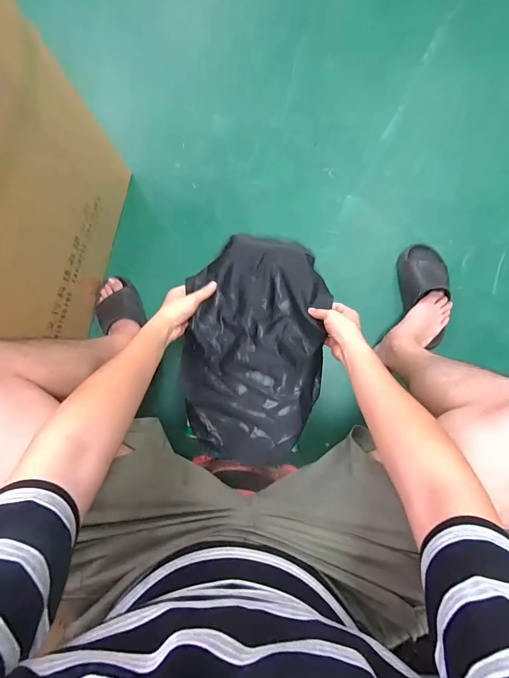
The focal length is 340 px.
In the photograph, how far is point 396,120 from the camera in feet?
3.380

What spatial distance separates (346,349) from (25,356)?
0.516 m

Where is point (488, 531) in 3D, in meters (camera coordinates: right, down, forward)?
(0.215, 0.177, 0.310)

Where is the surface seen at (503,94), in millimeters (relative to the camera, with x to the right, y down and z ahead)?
(797, -784, 1080)

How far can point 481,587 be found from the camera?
0.872 feet

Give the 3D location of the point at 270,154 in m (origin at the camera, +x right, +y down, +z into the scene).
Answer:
(0.045, -0.532, 0.973)

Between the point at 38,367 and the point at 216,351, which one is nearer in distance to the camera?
the point at 38,367

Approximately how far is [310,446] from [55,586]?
68.1 cm

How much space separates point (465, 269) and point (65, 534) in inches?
44.41

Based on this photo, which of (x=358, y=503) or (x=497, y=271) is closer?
(x=358, y=503)

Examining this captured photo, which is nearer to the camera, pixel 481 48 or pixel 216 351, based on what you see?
pixel 216 351

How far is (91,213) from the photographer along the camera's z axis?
80.5 cm

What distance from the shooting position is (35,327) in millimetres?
709

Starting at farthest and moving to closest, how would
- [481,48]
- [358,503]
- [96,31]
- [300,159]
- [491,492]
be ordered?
[96,31], [481,48], [300,159], [358,503], [491,492]

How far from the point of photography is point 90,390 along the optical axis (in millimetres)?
429

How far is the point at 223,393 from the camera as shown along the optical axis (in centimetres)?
68.4

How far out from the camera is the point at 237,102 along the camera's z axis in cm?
104.1

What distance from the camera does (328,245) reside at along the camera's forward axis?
938mm

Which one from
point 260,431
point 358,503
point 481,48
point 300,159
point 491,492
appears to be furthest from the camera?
point 481,48

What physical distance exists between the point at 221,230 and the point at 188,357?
1.493 feet

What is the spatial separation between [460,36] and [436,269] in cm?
85.0

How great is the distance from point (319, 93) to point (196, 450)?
1097 millimetres

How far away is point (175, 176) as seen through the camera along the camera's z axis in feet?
3.289
